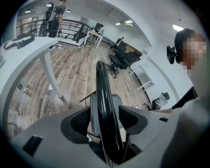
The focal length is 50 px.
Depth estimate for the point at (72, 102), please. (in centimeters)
~66.5 centimeters

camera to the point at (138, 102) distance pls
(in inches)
~59.9 inches

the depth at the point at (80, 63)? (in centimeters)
~123.6 centimeters

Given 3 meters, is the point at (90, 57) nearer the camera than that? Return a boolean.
true

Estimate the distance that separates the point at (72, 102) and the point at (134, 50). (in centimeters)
~502.2 centimeters

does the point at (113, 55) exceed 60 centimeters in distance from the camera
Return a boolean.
true

